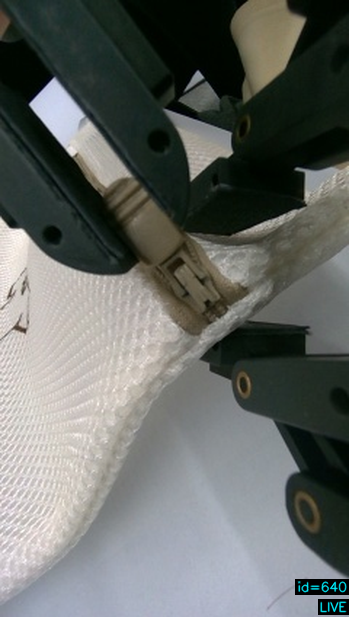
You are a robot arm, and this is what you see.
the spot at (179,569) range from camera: 3.8 inches
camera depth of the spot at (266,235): 3.1 inches
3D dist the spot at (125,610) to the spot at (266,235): 4.7 inches
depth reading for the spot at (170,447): 4.5 inches
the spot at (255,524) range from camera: 3.6 inches
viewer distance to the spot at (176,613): 3.6 inches
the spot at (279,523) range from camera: 3.5 inches
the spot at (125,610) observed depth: 3.9 inches
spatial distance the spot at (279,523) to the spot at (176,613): 1.6 inches
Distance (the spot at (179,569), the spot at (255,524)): 1.1 inches
